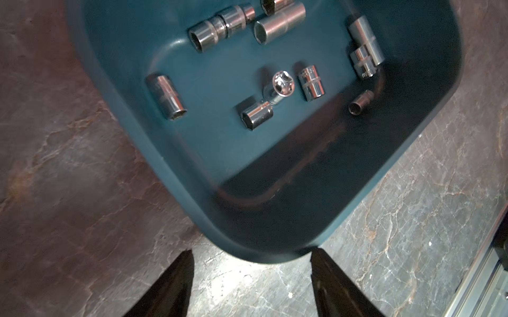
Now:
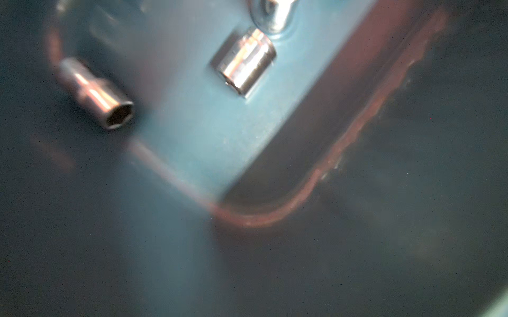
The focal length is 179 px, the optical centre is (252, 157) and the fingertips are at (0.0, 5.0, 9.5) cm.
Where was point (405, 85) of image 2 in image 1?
[325, 151]
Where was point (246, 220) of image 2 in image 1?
[234, 202]
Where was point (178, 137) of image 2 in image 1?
[205, 139]
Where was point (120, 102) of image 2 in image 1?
[183, 108]
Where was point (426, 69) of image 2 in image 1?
[334, 146]
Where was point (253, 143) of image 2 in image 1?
[248, 157]
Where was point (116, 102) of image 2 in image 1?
[181, 107]
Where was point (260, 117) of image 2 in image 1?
[255, 144]
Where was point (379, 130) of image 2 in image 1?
[311, 168]
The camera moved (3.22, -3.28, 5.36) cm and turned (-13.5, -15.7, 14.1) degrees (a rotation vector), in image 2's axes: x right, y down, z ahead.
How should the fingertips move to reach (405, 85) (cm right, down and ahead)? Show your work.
Match in image 1: (325, 151)
Lens distortion: small
Corrected for the turn = (325, 151) rotated by (13.5, 15.7, -14.1) degrees = (387, 74)
Shift in x = 387 - 405 = -18 px
Pixels from centre = 387 - 252 = 135 px
Depth = (focal length * move right - pixels from centre * move ahead) / shift = (179 * 3.22 - 135 * 5.36) / (-18) = (576.38 - 723.6) / (-18) = -147.22 / (-18) = 8.2 cm
Right of the camera: about 7.1 cm
Down from the camera: about -3.1 cm
Offset = (right, down, depth) - fingertips = (7.1, -3.1, 8.2) - (0.0, 5.0, 9.5) = (7.1, -8.1, -1.3) cm
Between the fingers? no
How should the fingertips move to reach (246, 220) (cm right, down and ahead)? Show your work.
Match in image 1: (234, 202)
Lens distortion: small
Corrected for the turn = (234, 202) rotated by (13.5, 15.7, -14.1) degrees = (289, 156)
Shift in y = 156 - 220 = -64 px
Pixels from centre = 156 - 157 = -1 px
Depth = (focal length * move down - pixels from centre * move ahead) / shift = (179 * (-3.28) - (-1) * 5.36) / (-64) = (-587.12 - (-5.36)) / (-64) = -581.76 / (-64) = 9.1 cm
Right of the camera: about -0.3 cm
Down from the camera: about 3.0 cm
Offset = (right, down, depth) - fingertips = (-0.3, 3.0, 9.1) - (0.0, 5.0, 9.5) = (-0.3, -2.0, -0.4) cm
Between the fingers? no
